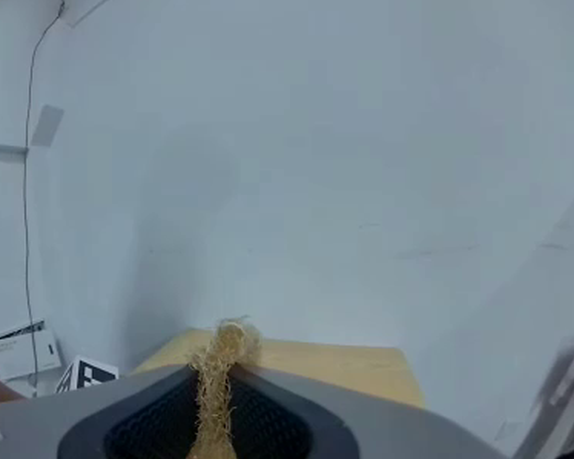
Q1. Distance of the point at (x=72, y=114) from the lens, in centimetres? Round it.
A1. 63

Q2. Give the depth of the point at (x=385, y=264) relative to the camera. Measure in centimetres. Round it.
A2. 55

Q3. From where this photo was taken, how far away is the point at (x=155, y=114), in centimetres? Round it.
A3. 59

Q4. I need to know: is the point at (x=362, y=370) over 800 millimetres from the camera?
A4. nope

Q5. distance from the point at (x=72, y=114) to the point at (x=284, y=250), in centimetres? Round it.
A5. 99

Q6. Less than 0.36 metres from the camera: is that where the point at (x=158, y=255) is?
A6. nope

